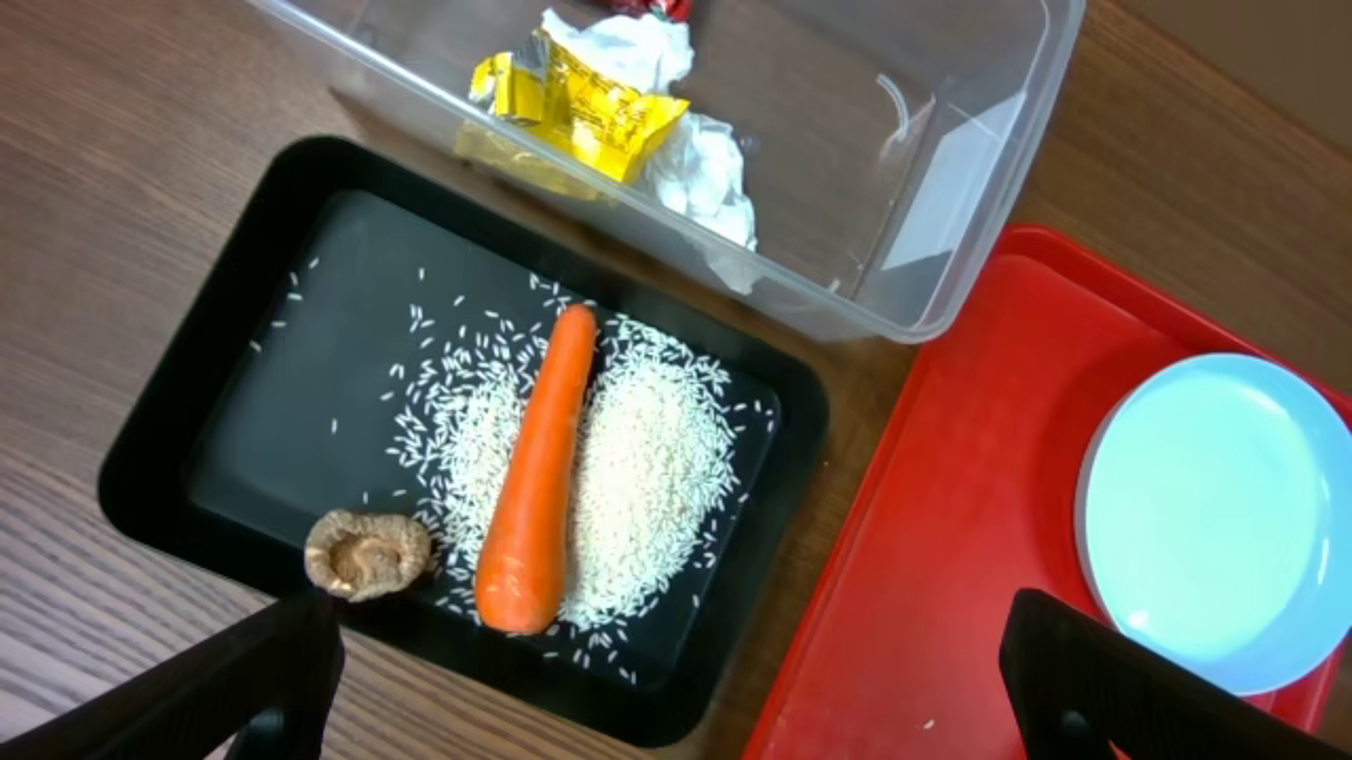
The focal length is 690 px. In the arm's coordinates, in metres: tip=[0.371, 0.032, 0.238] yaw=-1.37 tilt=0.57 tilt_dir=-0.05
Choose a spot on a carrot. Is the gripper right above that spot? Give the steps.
Carrot: at (518, 583)
Going straight down, the gripper lands at: (595, 496)
Offset right in the image ≈ -0.033 m
Offset up in the image ≈ -0.034 m
Image right, in the arm's axes = (cos(yaw), sin(yaw)) = (cos(-1.37), sin(-1.37)) = (0.199, -0.980)
Image up, in the arm's axes = (-sin(yaw), cos(yaw)) = (0.980, 0.199)
Move = offset right × image right + offset up × image up = -0.033 × (0.199, -0.980) + (-0.034) × (0.980, 0.199) = (-0.040, 0.026) m
Goal = tip + move = (0.371, 0.032) + (-0.040, 0.026) = (0.331, 0.058) m
Distance to move = √((-0.040)² + 0.026²) = 0.048 m
Lined up (within 0.02 m)? 0.048 ≥ 0.02, so no
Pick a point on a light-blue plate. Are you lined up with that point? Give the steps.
Light-blue plate: at (1213, 509)
Going straight down, the gripper lands at: (595, 496)
Offset right in the image ≈ 0.357 m
Offset up in the image ≈ -0.008 m
Image right, in the arm's axes = (cos(yaw), sin(yaw)) = (cos(-1.37), sin(-1.37)) = (0.199, -0.980)
Image up, in the arm's axes = (-sin(yaw), cos(yaw)) = (0.980, 0.199)
Move = offset right × image right + offset up × image up = 0.357 × (0.199, -0.980) + (-0.008) × (0.980, 0.199) = (0.063, -0.351) m
Goal = tip + move = (0.371, 0.032) + (0.063, -0.351) = (0.434, -0.319) m
Distance to move = √(0.063² + (-0.351)²) = 0.357 m
Lined up (within 0.02 m)? 0.357 ≥ 0.02, so no
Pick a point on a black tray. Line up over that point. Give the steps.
Black tray: at (233, 465)
Going straight down, the gripper lands at: (595, 496)
Offset right in the image ≈ -0.167 m
Offset up in the image ≈ 0.014 m
Image right, in the arm's axes = (cos(yaw), sin(yaw)) = (cos(-1.37), sin(-1.37)) = (0.199, -0.980)
Image up, in the arm's axes = (-sin(yaw), cos(yaw)) = (0.980, 0.199)
Move = offset right × image right + offset up × image up = -0.167 × (0.199, -0.980) + 0.014 × (0.980, 0.199) = (-0.020, 0.166) m
Goal = tip + move = (0.371, 0.032) + (-0.020, 0.166) = (0.351, 0.198) m
Distance to move = √((-0.020)² + 0.166²) = 0.167 m
Lined up already (within 0.02 m)? 0.167 ≥ 0.02, so no
